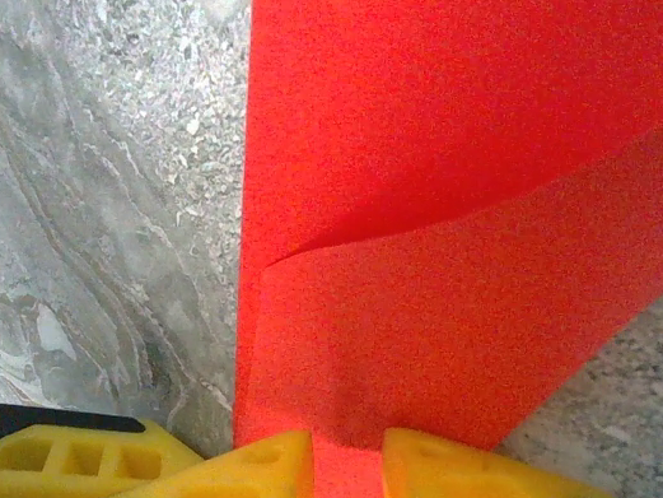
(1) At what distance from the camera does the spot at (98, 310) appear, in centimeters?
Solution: 14.1 cm
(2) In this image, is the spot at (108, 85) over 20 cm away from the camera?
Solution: no
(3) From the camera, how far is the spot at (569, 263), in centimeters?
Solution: 6.4 cm
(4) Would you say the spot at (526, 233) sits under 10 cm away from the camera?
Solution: yes
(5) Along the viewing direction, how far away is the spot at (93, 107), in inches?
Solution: 4.6 in
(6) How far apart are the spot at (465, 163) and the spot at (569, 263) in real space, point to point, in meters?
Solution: 0.019 m
